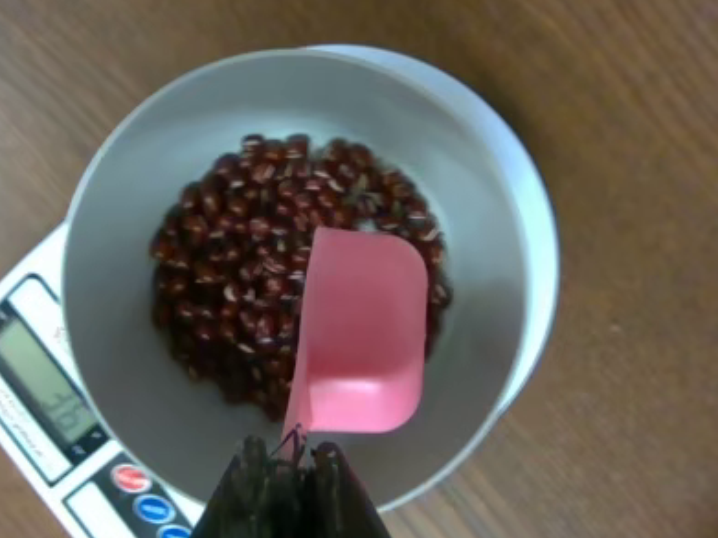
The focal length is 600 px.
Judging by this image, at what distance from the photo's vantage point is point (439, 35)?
0.750ft

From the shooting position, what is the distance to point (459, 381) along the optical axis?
0.169 m

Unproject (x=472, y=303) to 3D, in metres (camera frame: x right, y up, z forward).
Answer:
(0.032, -0.010, 0.177)

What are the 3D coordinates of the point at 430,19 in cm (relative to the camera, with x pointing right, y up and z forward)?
(2.7, 9.6, 22.8)

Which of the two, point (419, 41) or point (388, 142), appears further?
point (419, 41)

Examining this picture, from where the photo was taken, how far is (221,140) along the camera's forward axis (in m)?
0.179

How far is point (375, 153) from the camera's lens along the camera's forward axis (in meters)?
0.187

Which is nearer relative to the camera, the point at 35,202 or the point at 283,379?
the point at 283,379

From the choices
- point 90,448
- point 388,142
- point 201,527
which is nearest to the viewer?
point 201,527

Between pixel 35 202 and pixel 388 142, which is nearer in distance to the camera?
pixel 388 142

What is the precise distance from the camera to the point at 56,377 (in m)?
0.218

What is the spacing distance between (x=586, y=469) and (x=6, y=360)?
226 millimetres

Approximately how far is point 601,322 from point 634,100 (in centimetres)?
8.3

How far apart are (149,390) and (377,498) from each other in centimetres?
7.1

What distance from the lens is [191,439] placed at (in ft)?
0.557

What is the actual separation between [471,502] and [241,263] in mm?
132

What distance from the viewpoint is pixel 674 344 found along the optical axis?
23.3cm

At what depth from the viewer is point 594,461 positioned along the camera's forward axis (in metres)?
0.235

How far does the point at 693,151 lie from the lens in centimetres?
22.9

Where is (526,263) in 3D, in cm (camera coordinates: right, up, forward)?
(3.9, 0.1, 14.5)

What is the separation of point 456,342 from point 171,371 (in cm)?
8.7

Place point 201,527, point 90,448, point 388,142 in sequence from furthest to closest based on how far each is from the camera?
point 90,448 → point 388,142 → point 201,527

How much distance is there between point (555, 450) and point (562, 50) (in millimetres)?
151
